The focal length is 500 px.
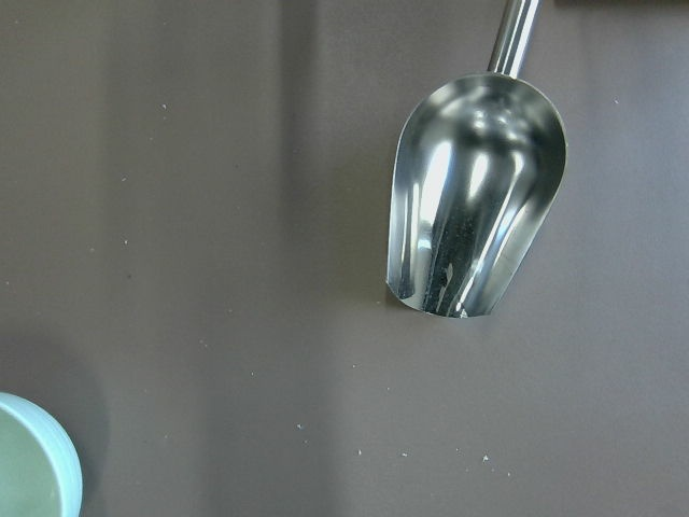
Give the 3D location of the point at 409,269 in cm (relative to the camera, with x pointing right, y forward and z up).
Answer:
(3.9, 30.8, -0.8)

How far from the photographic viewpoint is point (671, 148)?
1.055 ft

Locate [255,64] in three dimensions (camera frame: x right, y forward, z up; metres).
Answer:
(-0.061, 0.337, 0.130)

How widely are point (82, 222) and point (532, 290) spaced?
0.999 feet

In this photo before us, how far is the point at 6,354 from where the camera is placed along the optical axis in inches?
13.35

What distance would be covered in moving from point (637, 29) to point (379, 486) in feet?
1.126

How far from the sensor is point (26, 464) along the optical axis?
335 millimetres

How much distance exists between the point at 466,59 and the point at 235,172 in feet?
0.563

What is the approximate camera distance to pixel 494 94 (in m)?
0.294

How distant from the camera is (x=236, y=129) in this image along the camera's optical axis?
336 mm

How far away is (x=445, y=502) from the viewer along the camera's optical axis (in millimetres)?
322

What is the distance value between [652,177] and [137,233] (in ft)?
1.123

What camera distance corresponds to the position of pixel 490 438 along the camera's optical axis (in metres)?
0.322

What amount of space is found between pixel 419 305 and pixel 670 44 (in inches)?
9.32

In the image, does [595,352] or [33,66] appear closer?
[595,352]

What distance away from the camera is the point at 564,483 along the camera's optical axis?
12.54 inches

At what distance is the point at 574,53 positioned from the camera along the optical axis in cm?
32.6

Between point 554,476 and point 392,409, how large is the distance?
0.367 feet

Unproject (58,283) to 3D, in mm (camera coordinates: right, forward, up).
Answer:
(-196, 339, -18)
